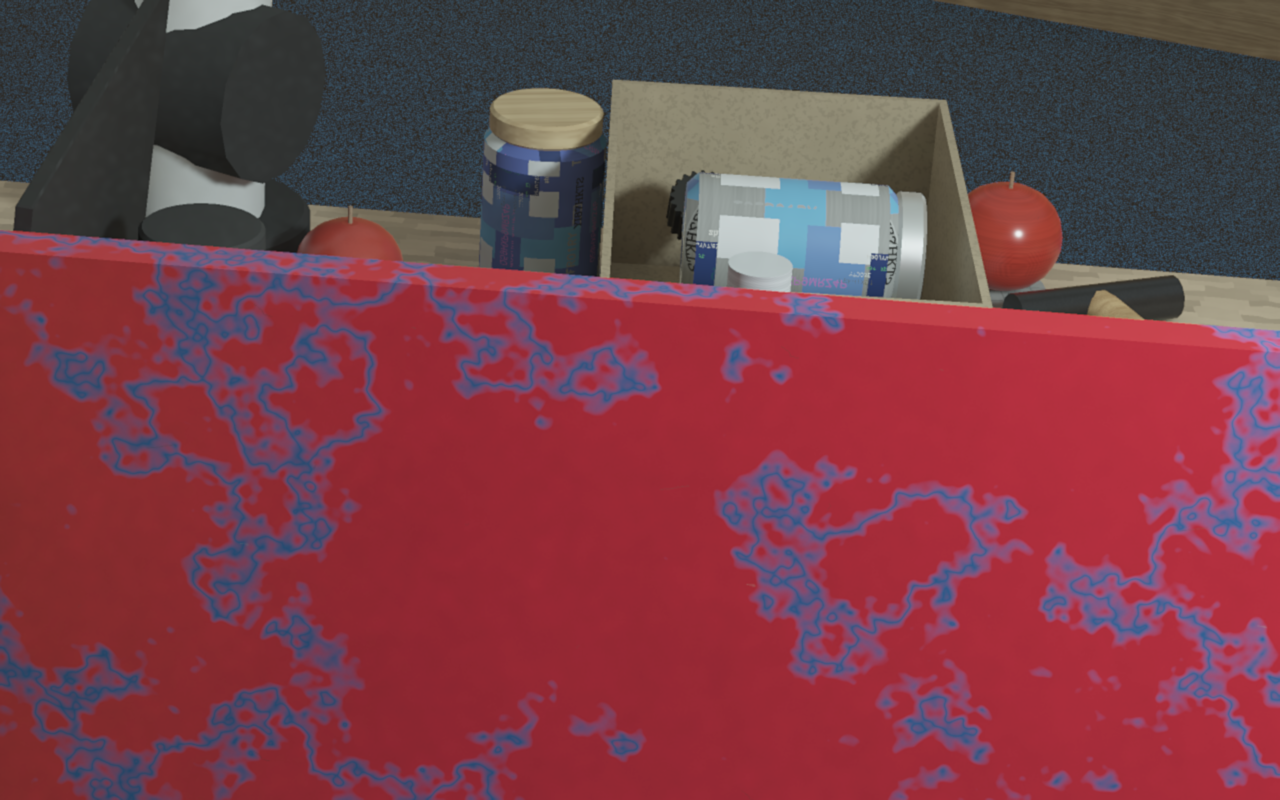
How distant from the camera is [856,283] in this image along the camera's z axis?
157.7 cm

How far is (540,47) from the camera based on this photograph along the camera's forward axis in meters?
4.234

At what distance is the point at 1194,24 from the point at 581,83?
3.105 feet

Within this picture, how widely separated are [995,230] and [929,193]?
1.81 inches

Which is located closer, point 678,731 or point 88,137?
point 678,731

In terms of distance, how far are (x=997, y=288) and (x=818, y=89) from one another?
92.58 inches

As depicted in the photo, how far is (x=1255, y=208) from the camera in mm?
3851

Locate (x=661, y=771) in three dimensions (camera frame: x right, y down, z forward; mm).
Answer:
(9, 151, 1215)

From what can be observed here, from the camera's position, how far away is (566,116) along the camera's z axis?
1.739 m

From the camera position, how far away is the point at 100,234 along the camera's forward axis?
154.5 centimetres

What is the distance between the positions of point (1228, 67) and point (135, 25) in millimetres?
3004

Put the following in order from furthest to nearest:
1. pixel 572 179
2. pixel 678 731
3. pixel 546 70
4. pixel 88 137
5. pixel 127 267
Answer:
1. pixel 546 70
2. pixel 572 179
3. pixel 88 137
4. pixel 678 731
5. pixel 127 267

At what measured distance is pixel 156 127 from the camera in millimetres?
1726

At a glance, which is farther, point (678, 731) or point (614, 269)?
point (614, 269)

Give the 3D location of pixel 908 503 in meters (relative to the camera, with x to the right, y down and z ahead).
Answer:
(0.104, 0.040, 1.155)

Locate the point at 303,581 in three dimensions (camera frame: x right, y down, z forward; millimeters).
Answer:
(-133, 72, 1186)

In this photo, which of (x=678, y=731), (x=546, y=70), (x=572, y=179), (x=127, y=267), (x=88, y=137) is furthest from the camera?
(x=546, y=70)

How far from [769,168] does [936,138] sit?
0.334ft

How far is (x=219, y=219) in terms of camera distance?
1.547m

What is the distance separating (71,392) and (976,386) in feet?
1.139

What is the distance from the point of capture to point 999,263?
5.928 ft

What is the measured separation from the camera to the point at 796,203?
1.576 metres

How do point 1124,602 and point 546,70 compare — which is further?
point 546,70
